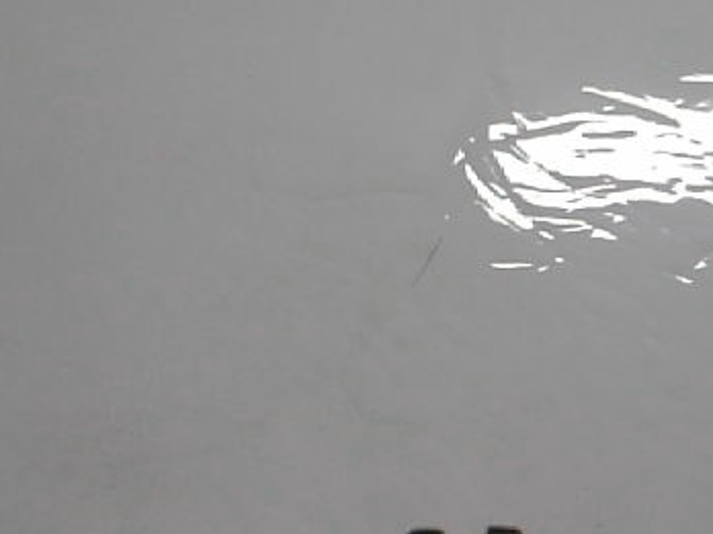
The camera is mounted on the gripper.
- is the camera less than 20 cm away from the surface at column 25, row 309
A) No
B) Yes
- A
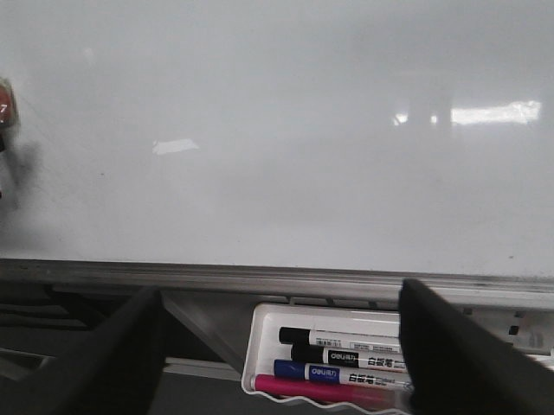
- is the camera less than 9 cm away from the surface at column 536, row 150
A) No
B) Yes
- A
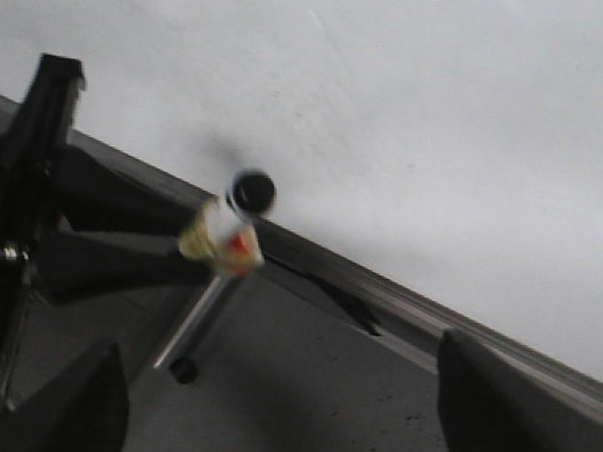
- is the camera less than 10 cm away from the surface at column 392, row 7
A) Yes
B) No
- B
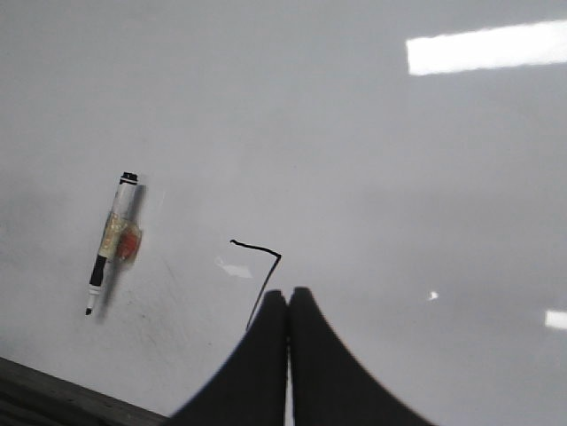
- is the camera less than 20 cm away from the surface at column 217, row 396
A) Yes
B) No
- A
